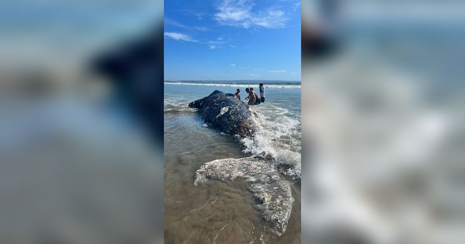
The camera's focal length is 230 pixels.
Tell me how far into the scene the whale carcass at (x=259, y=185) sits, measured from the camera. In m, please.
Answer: 3.808 meters.
